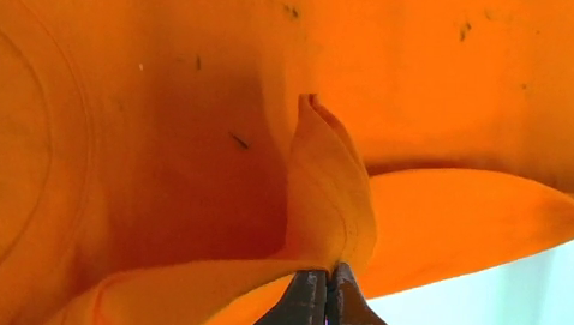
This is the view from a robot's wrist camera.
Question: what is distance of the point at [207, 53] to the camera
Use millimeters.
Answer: 278mm.

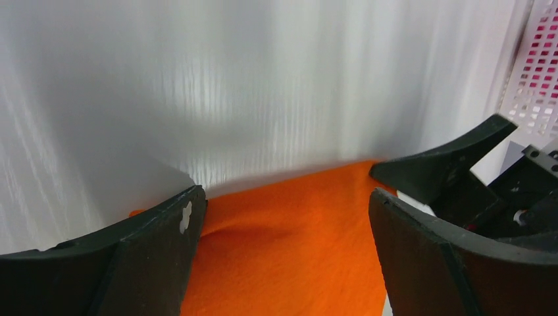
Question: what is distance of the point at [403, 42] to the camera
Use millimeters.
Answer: 229mm.

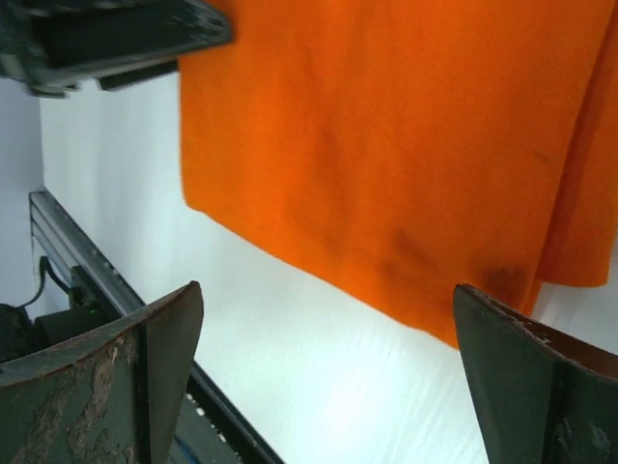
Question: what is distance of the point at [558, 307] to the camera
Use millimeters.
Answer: 148mm.

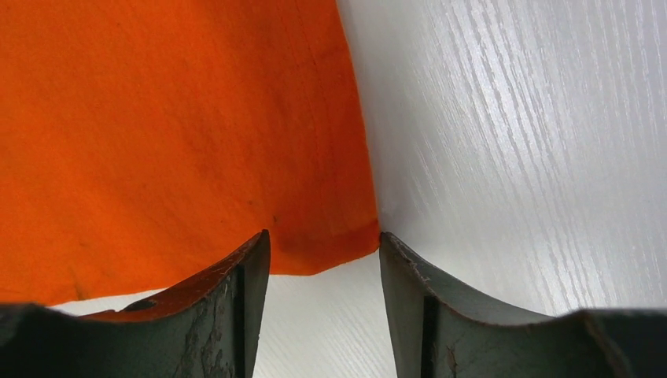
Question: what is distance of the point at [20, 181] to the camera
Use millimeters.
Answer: 170mm.

